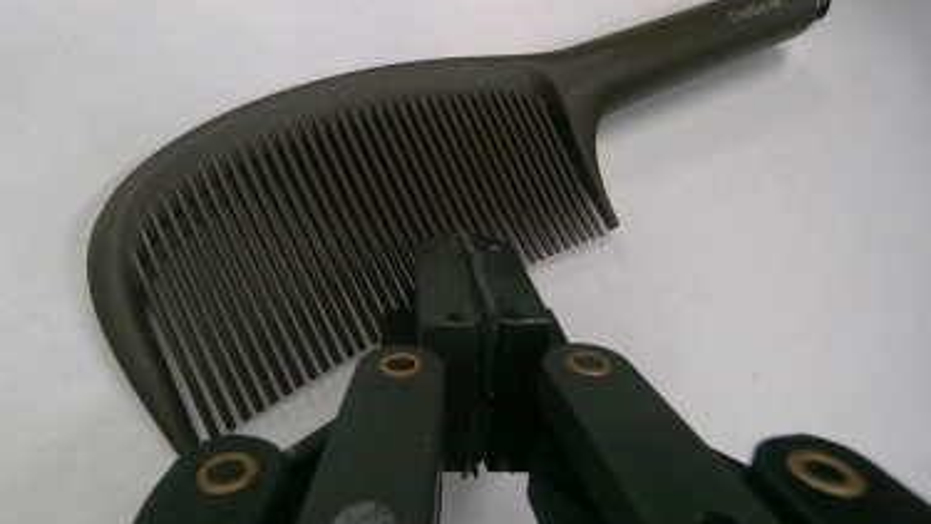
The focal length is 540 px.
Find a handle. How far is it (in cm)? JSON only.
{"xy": [614, 68], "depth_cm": 13.3}
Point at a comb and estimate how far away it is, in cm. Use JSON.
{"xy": [264, 227], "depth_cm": 10.2}
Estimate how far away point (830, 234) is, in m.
0.160
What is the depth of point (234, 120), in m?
0.107
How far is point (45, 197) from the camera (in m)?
0.095
